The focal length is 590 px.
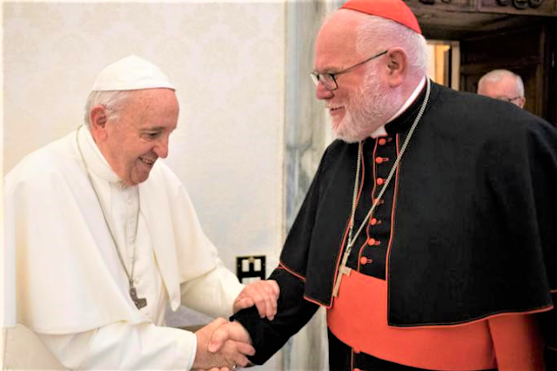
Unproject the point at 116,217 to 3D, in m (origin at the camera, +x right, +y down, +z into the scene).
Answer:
(-0.67, 0.13, 2.43)

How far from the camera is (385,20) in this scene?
205 cm

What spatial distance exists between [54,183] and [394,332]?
137 cm

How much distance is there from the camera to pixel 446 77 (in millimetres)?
5863

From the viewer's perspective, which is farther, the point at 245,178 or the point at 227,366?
the point at 245,178

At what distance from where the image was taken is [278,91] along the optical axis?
125 inches

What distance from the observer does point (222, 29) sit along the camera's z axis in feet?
10.0

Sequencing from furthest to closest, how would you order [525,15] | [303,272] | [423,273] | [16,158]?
1. [525,15]
2. [16,158]
3. [303,272]
4. [423,273]

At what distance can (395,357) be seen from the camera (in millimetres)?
1971

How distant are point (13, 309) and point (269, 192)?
1.49m

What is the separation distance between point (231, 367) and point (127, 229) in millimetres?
725

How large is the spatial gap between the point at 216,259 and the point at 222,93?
0.87 m

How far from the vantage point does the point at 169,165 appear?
9.93ft

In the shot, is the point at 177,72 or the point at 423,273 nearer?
the point at 423,273

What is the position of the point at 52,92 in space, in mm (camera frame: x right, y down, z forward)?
(-1071, -440, 2785)

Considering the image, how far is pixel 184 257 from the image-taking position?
2.76 m

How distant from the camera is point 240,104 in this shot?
3.13 m

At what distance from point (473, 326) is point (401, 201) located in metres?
0.46

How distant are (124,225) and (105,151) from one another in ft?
1.06

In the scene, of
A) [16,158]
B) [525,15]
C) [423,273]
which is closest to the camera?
[423,273]

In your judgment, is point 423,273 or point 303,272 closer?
point 423,273

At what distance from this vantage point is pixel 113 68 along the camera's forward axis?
2334mm

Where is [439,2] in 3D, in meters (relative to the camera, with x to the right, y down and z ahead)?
(1.04, -1.18, 3.79)
